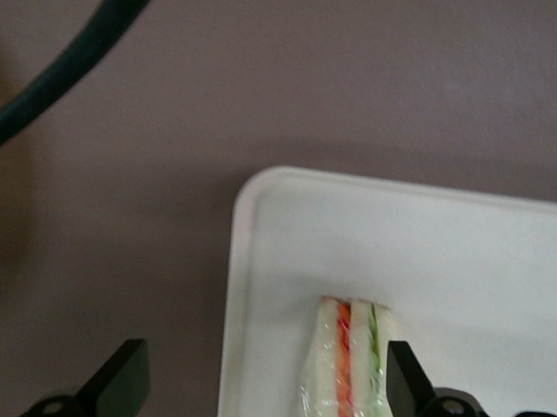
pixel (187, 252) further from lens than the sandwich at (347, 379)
yes
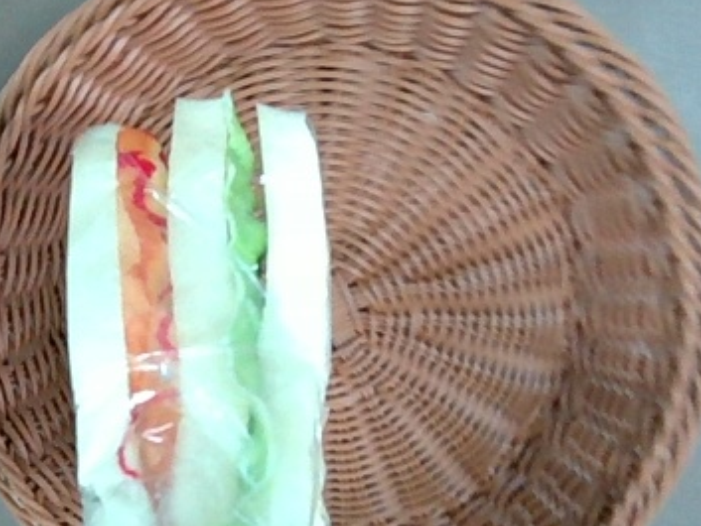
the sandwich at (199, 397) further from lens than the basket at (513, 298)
no
